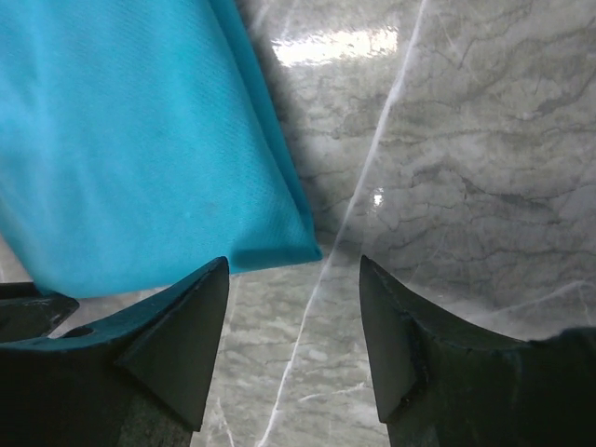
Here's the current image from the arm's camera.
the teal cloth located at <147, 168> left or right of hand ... Left
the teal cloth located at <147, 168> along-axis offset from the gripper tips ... 1.4 in
